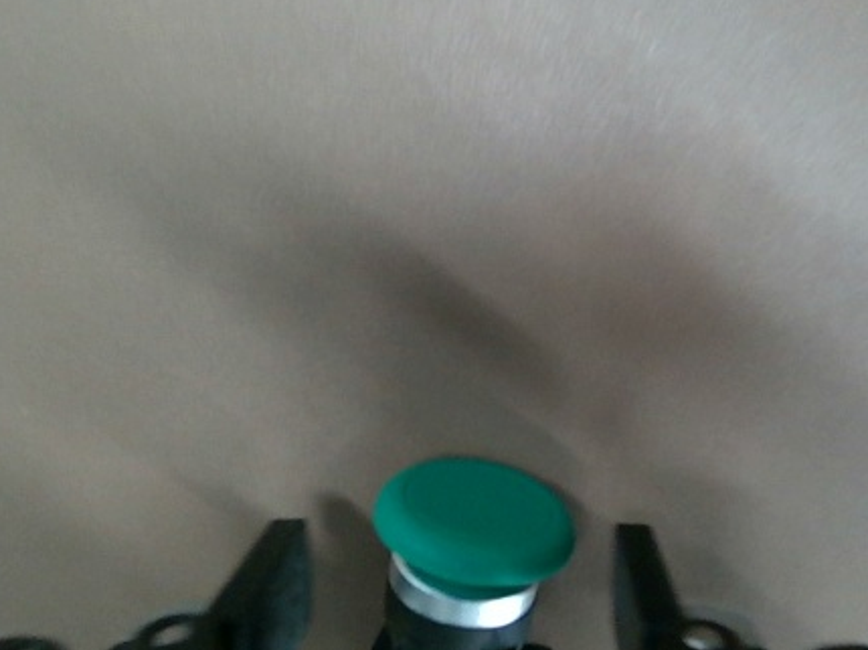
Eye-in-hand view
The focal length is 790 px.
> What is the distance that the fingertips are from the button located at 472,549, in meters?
0.024
